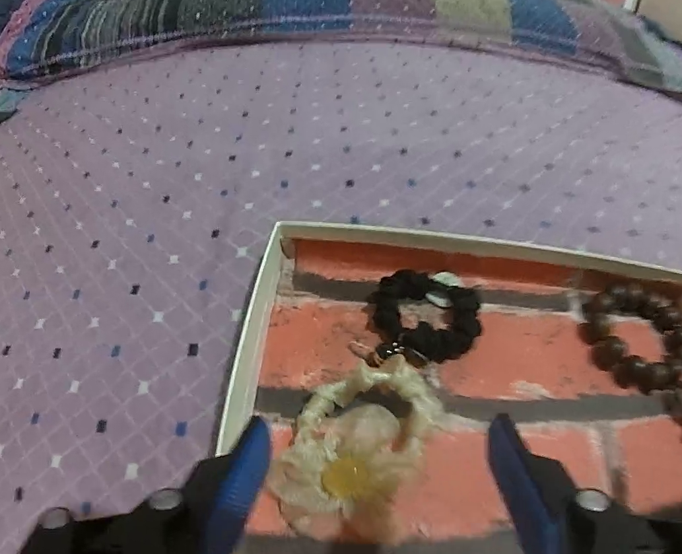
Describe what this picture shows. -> A gripper reaches over a shallow, brick-patterned tray holding a cream flower hair tie, a black scrunchie-like band and a brown beaded bracelet, all on a purple patterned sheet.
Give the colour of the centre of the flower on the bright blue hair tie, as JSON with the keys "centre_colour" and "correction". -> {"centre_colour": "yellow", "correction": "The hair tie with the flower is cream, not bright blue."}
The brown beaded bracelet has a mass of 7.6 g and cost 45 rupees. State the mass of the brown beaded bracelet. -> 7.6 g
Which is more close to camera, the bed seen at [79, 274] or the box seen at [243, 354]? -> box
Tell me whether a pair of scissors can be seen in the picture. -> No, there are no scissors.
